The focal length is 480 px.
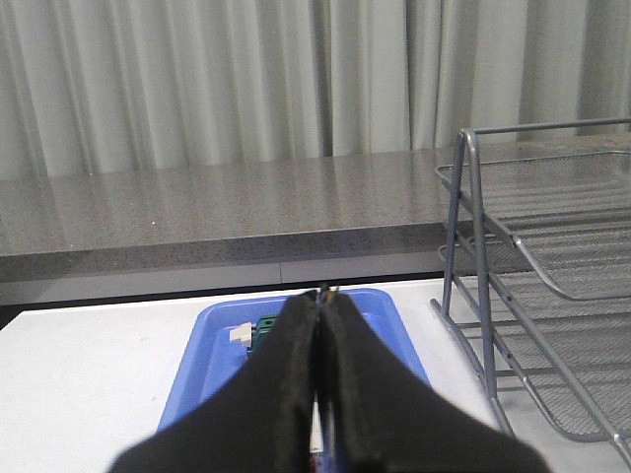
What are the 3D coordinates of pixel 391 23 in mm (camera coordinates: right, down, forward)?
(183, -466, 1181)

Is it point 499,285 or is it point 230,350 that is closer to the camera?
point 499,285

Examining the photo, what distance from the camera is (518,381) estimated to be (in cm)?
51.8

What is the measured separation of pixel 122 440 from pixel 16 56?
1145mm

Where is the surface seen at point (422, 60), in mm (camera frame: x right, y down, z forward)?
(267, -389, 1225)

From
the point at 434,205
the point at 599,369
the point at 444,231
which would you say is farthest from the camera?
the point at 434,205

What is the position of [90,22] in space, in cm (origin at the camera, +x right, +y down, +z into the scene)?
(-55.8, -47.5, 120.3)

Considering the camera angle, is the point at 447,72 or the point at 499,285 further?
the point at 447,72

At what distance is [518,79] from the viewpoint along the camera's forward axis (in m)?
1.232

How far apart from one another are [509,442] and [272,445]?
3.0cm

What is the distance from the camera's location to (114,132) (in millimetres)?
1293

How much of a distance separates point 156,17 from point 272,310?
2.911 ft

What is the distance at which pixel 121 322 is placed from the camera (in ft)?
2.335

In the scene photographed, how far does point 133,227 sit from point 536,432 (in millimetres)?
668

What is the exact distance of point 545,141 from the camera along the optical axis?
1.230 metres

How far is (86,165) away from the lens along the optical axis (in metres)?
1.354

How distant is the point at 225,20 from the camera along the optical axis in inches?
48.20

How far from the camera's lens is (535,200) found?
1.949ft

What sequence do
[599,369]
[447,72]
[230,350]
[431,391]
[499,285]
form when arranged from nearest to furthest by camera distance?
[431,391], [499,285], [599,369], [230,350], [447,72]

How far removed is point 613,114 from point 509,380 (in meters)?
1.052

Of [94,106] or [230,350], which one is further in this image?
[94,106]

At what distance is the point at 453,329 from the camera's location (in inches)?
23.32

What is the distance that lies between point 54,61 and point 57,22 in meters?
0.097
